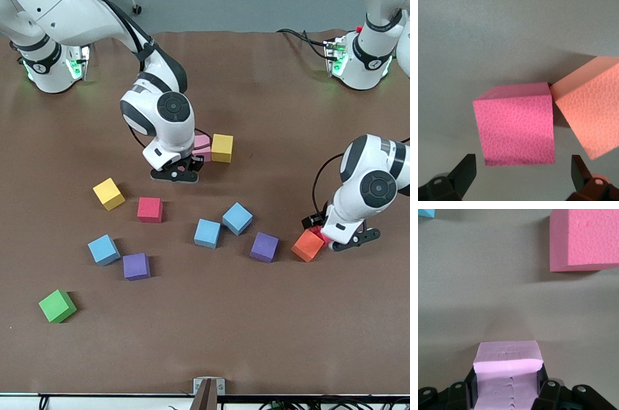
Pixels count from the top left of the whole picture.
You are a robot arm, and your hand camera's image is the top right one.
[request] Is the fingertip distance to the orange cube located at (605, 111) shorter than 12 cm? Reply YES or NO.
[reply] YES
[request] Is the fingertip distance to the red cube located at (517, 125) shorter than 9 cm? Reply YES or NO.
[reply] YES
